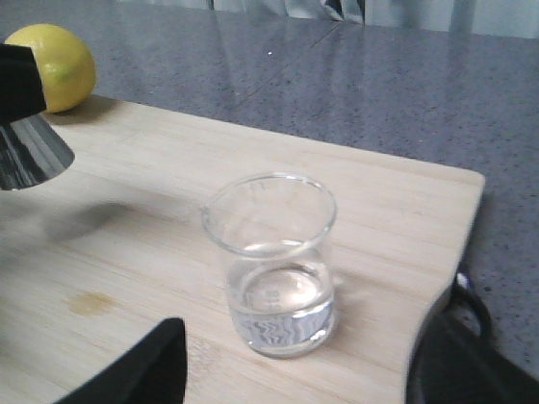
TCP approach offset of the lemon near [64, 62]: 264 millimetres
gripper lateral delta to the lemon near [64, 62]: Left 174 millimetres
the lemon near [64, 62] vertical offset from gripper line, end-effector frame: Up 57 millimetres
